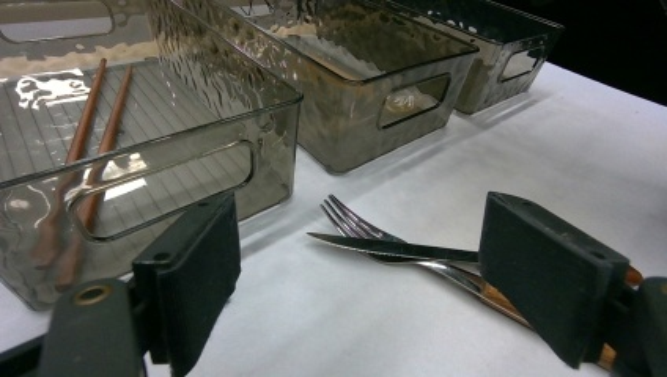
### Give me the depth of the fork located at column 354, row 228.
The depth is 21.8 cm.

### From the camera, how far is the knife located at column 386, row 248?
Close to 20.2 cm.

### Please tell me the depth of the spot at pixel column 479, row 102 as seen from the camera.
Roughly 34.9 cm.

### Estimate the distance that separates the spot at pixel column 342, row 106 and the knife located at column 386, row 248.
Straight line: 9.3 cm.

### Could you work out the distance between the spot at pixel column 471, row 43 and the fork located at column 354, row 228?
Somewhere around 19.8 cm.

### Could you estimate how far the spot at pixel column 332, row 220 is from the camera?
Looks like 21.8 cm.

